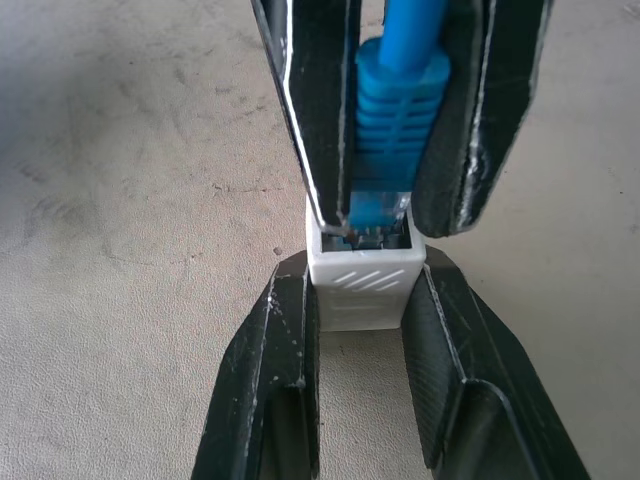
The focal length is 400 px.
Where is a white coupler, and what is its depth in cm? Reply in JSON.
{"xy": [364, 282], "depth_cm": 8.2}
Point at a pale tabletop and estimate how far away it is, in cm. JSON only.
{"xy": [131, 199], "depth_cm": 11.7}
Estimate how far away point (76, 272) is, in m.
0.107
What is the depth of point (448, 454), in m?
0.072
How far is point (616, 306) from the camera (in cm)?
9.7
